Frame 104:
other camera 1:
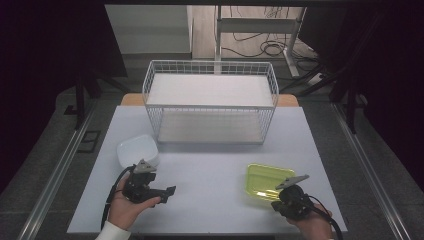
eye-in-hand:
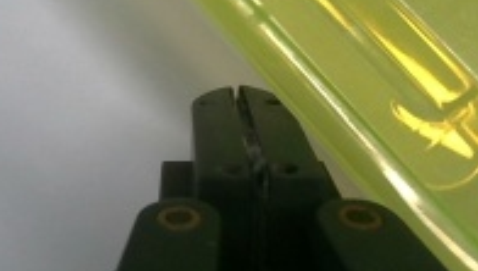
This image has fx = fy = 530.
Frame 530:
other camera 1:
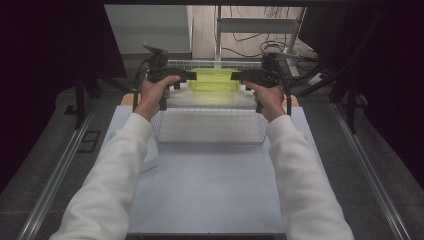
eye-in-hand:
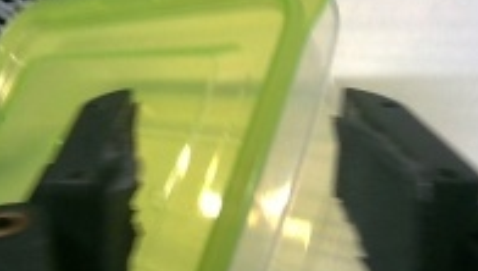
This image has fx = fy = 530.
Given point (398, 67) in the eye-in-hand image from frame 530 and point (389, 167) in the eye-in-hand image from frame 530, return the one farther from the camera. Point (398, 67) in the eye-in-hand image from frame 530 is further.
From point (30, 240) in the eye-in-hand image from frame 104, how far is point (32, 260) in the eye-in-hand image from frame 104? Straight line: 6 millimetres.
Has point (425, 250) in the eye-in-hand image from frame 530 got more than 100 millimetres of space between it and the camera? no
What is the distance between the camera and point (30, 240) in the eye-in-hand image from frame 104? About 146 millimetres.
